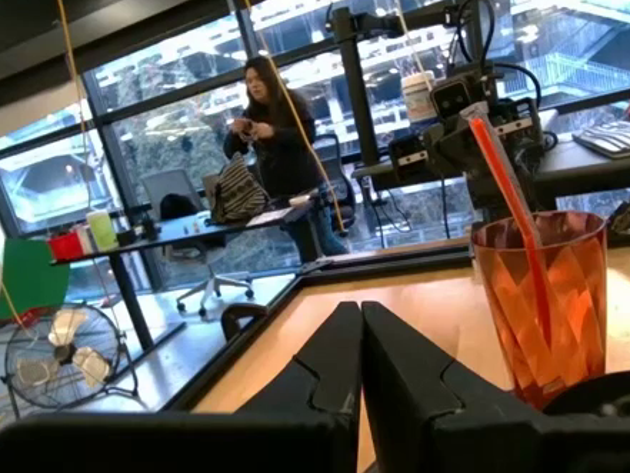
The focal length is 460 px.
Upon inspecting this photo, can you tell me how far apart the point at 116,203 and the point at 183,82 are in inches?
47.93

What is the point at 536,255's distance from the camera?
1.034ft

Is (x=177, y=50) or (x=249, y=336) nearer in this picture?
(x=249, y=336)

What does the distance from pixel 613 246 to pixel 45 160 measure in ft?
14.784

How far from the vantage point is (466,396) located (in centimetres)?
6.2

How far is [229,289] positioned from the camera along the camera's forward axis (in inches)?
147.88

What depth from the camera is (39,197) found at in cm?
422.3

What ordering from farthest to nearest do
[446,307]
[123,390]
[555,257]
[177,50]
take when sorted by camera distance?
[177,50] > [123,390] > [446,307] > [555,257]

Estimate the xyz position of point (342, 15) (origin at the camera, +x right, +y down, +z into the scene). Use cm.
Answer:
(6.5, -53.4, 111.8)

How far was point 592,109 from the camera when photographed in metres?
2.999

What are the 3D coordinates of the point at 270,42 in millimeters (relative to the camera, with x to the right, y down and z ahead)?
(-329, -1433, 3428)

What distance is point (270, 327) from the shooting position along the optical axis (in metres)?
0.729

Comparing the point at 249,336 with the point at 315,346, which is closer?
the point at 315,346

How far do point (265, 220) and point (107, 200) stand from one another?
241.5cm

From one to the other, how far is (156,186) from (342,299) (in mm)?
3227

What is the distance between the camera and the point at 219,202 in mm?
2547

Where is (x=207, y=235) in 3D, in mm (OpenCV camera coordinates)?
(-535, -7, 2310)

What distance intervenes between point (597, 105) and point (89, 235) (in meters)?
3.252

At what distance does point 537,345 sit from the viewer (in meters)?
0.336

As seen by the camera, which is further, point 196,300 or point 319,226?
point 196,300

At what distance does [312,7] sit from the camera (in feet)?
10.807

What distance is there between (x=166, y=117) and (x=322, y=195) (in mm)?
1794

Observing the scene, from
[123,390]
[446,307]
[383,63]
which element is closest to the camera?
[446,307]
